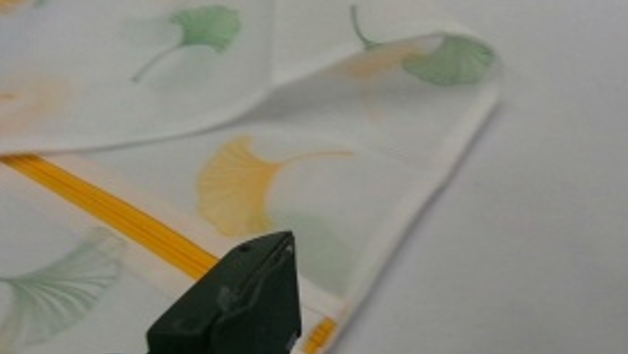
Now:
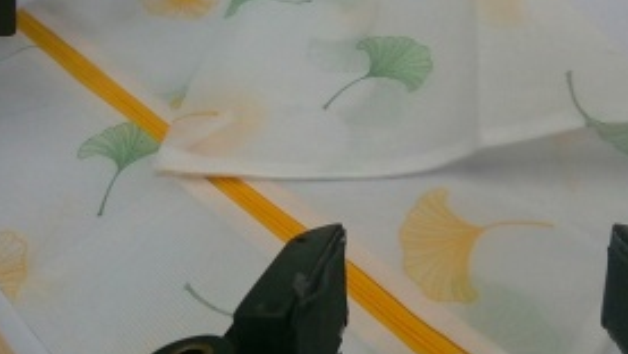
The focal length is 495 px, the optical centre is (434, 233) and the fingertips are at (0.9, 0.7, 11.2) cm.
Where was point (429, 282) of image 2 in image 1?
[224, 220]
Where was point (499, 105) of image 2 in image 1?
[290, 46]
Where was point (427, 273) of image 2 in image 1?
[222, 212]
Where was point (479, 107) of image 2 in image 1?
[272, 52]
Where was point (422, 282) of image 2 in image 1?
[217, 221]
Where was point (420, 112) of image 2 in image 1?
[226, 69]
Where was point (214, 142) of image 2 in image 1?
[9, 123]
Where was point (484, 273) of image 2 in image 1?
[280, 204]
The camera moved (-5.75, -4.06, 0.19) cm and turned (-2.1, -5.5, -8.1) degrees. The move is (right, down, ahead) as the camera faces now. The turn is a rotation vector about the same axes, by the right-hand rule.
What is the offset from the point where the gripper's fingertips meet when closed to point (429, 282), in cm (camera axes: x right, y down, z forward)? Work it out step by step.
Match in image 1: (224, 220)
Lens distortion: small
With the camera's turn undone = (224, 220) rotated by (2.1, 5.5, 8.1) degrees = (282, 177)
Disparity in x = 282 - 429 = -147 px
Pixels from centre = 282 - 434 = -152 px
Depth = (focal length × move right - pixels from centre × move ahead) / disparity = (495 × (-5.75) - (-152) × 0.19) / (-147) = (-2846.25 - (-28.88)) / (-147) = -2817.37 / (-147) = 19.2 cm
Right of the camera = (x - centre x) × depth / focal length = (429 - 434) × 19.2 / 495 = -0.2 cm
Down from the camera = (y - centre y) × depth / focal length = (282 - 233) × 19.2 / 495 = 1.9 cm
Offset = (right, down, depth) - fingertips = (-0.2, 1.9, 19.2) - (0.9, 0.7, 11.2) = (-1.1, 1.2, 8.0) cm
Between the fingers? no
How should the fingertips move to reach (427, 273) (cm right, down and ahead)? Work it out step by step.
Match in image 1: (222, 212)
Lens distortion: small
With the camera's turn undone = (222, 212) rotated by (2.1, 5.5, 8.1) degrees = (282, 169)
Disparity in x = 282 - 427 = -145 px
Pixels from centre = 282 - 434 = -152 px
Depth = (focal length × move right - pixels from centre × move ahead) / disparity = (495 × (-5.75) - (-152) × 0.19) / (-145) = (-2846.25 - (-28.88)) / (-145) = -2817.37 / (-145) = 19.4 cm
Right of the camera = (x - centre x) × depth / focal length = (427 - 434) × 19.4 / 495 = -0.3 cm
Down from the camera = (y - centre y) × depth / focal length = (273 - 233) × 19.4 / 495 = 1.6 cm
Offset = (right, down, depth) - fingertips = (-0.3, 1.6, 19.4) - (0.9, 0.7, 11.2) = (-1.2, 0.9, 8.2) cm
Between the fingers? no
